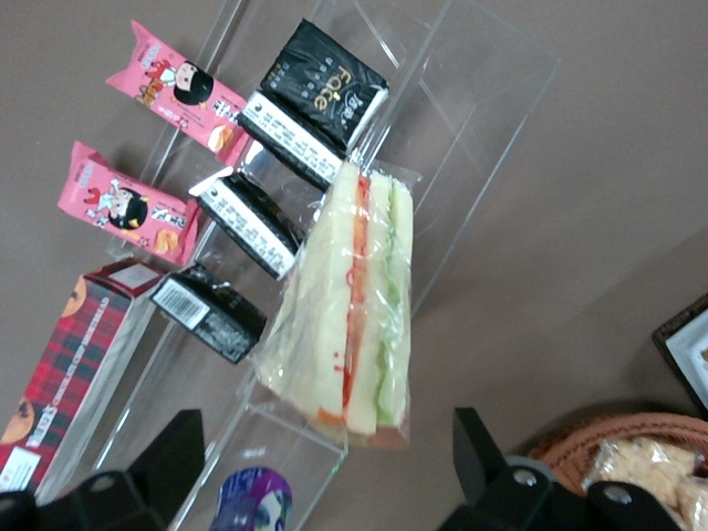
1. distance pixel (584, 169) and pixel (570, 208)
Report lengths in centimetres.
4.0
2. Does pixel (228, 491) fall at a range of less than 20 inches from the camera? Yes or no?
yes
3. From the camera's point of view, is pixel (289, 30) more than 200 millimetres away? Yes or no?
yes
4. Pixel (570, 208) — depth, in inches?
16.7
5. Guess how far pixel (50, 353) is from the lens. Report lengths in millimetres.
311
